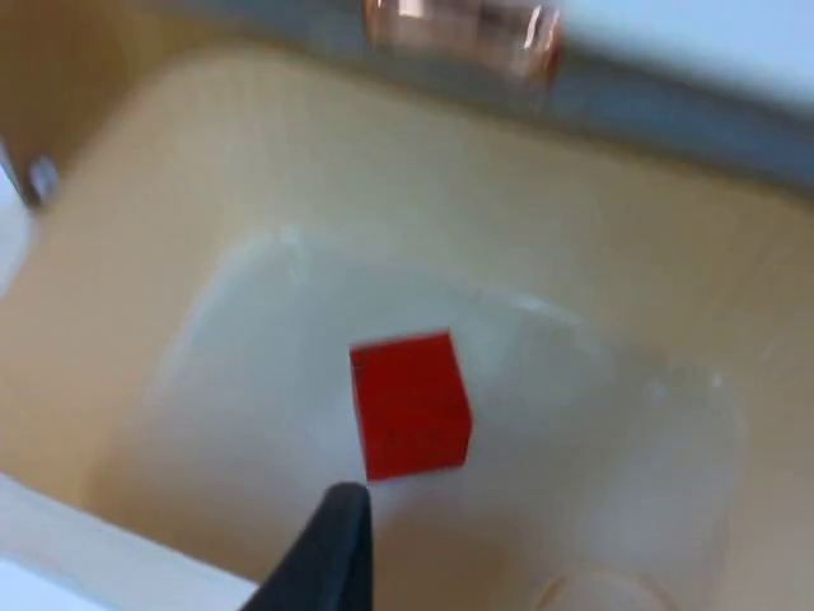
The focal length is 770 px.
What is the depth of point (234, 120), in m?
0.400
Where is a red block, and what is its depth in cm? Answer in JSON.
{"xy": [413, 416], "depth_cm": 34.6}
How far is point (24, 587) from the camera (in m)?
0.362
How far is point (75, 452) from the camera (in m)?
0.385
